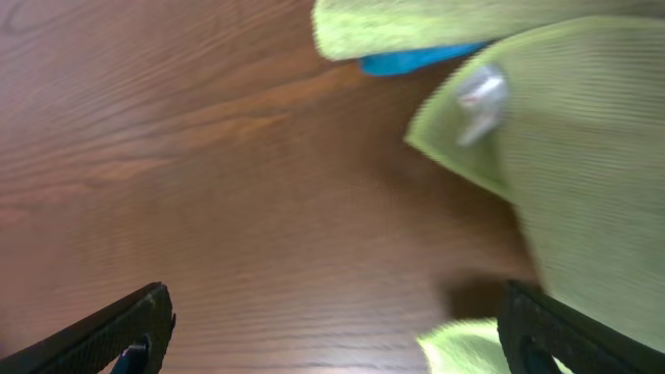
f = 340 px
jaw tip to the small white tag at column 483, row 89 distance - 12 cm
jaw tip to the cloth at column 568, row 159 distance - 11 cm
